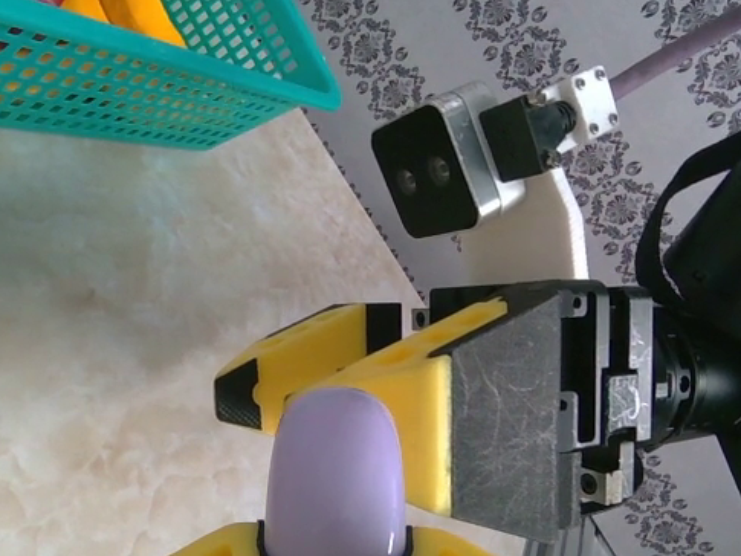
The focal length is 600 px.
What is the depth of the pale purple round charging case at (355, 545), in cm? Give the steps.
Real span ≈ 1.9 cm
Opposite edges: (265, 545), (405, 545)
Span in the image = 405 − 265 = 140 px
Distance from the camera = focal length × real span ÷ span in the image = 600 × 1.9 ÷ 140 = 8.1 cm
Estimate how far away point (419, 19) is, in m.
0.63
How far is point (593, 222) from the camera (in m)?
0.62
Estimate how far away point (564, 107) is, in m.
0.17
